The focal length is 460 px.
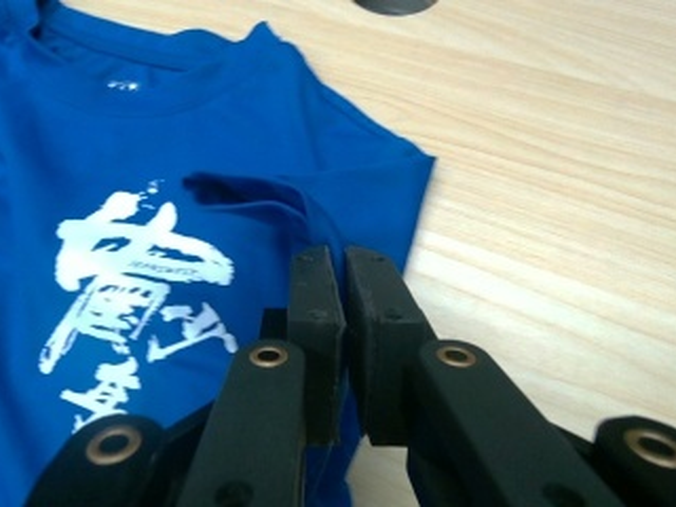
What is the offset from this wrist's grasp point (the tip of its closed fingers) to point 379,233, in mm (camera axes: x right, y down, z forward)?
(16, -14, 55)

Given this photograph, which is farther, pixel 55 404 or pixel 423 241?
pixel 423 241

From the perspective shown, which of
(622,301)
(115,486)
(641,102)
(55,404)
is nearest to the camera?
(115,486)

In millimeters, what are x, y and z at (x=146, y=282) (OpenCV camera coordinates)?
(-67, 10, 155)

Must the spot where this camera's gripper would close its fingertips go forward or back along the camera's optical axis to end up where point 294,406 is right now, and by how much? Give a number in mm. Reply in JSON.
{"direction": "back", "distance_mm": 52}

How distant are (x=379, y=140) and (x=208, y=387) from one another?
0.12 metres

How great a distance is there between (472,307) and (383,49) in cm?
13.3

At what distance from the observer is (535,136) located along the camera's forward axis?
0.20 meters

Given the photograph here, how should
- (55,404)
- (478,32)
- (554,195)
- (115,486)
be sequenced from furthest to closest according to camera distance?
(478,32)
(554,195)
(55,404)
(115,486)

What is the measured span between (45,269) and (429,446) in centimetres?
14.7

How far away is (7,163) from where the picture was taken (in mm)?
177

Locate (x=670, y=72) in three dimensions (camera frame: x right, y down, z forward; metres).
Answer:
(0.147, -0.080, 0.216)

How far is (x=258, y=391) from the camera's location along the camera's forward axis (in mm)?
63

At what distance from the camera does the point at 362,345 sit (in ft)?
0.27

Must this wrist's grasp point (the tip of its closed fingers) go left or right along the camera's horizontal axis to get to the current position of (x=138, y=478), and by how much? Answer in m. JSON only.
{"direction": "left", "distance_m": 0.021}

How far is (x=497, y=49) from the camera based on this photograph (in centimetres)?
22.2

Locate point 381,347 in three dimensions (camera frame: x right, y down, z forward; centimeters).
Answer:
(0.7, 1.6, 7.8)

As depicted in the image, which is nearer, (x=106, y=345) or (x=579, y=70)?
(x=106, y=345)

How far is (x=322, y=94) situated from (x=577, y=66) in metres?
0.12

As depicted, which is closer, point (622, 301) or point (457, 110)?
point (622, 301)

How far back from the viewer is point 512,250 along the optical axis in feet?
0.56

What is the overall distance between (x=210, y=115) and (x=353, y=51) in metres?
0.08

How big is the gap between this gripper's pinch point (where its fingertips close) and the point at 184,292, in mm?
67

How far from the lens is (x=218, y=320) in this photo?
0.484 ft

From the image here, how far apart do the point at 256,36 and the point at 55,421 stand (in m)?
0.18

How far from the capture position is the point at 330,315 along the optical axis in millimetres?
79

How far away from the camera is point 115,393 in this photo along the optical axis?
129 mm
